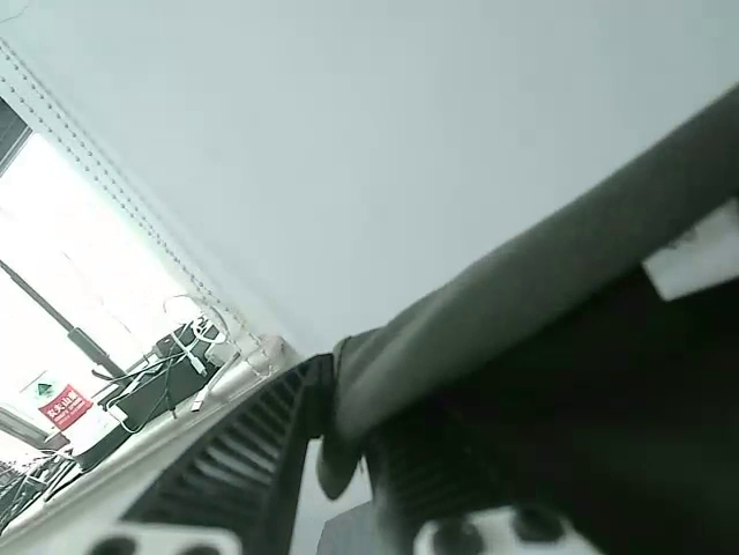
What's the camera's distance to the surface at <412, 449> (centimetres)? Answer in JSON.
=> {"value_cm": 10.1}
the camera and the surface at <158, 293> less than 130 centimetres apart? Answer in JSON.
=> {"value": true}
What distance separates the surface at <408, 30> from the camera (centimetres)? Answer in JSON.
=> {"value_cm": 49.8}
What's nearer the camera in this picture, the surface at <402, 522> or the surface at <221, 94>? Answer in JSON.
=> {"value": "surface at <402, 522>"}
